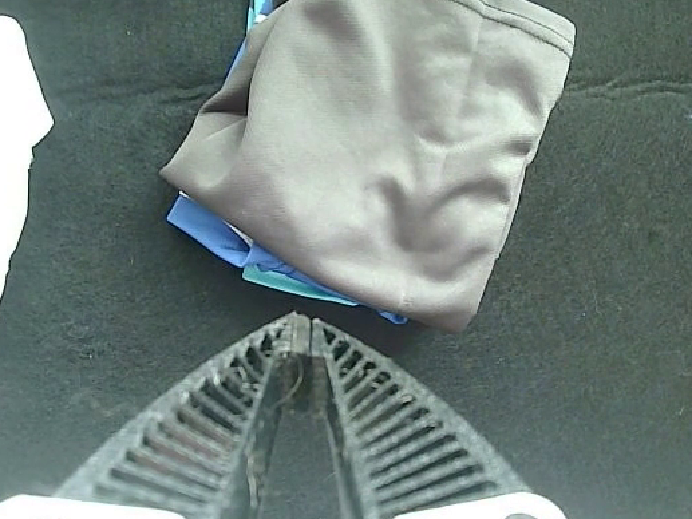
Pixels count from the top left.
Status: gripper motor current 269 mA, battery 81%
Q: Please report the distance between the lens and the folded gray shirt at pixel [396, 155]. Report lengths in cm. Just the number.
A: 29.7
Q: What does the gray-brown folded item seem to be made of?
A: It seems to be made of a smooth, soft fabric.
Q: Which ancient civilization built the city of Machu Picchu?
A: Machu Picchu was built by the Inca, in the 15th century.
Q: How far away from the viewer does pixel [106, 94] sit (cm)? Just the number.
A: 30.3
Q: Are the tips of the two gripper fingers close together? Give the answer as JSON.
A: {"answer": "yes"}
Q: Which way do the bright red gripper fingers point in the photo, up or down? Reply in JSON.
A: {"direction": "up", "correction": "the gripper fingers are dark gray or black, not bright red"}
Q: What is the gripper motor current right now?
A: 269 mA
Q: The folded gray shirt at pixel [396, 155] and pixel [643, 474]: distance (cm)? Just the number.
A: 26.8
